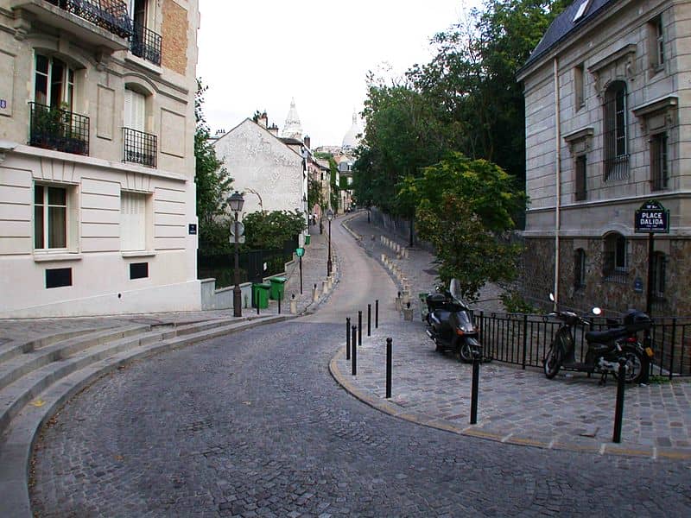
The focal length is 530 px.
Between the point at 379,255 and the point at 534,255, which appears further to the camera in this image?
the point at 379,255

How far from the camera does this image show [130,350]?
10727 mm

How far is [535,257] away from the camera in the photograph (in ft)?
66.8

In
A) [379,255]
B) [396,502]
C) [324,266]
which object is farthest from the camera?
[379,255]

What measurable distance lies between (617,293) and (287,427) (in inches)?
485

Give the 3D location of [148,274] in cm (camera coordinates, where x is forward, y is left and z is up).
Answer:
(1612, 595, -48)

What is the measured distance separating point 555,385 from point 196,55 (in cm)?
1601

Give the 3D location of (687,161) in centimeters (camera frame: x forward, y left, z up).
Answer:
(1214, -781, 223)

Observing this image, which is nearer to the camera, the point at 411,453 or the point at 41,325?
the point at 411,453

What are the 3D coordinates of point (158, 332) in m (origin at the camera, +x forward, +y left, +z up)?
(12.32, 4.33, -1.71)

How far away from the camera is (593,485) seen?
4.73 metres

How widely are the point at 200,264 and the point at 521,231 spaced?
13297mm

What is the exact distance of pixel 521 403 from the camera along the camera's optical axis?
723cm

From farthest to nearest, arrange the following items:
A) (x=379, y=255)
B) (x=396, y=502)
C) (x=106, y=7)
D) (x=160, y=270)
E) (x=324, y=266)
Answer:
(x=379, y=255), (x=324, y=266), (x=160, y=270), (x=106, y=7), (x=396, y=502)

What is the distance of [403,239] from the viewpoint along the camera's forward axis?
60.3m

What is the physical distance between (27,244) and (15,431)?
7.76 meters

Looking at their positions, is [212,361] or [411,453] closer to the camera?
[411,453]

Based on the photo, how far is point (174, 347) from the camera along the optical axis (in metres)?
11.8

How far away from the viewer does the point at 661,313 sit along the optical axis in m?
12.7

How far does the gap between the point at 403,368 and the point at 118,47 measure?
11365 millimetres

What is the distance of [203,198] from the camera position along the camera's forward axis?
3362cm

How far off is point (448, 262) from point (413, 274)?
21.9m

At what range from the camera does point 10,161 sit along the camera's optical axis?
464 inches
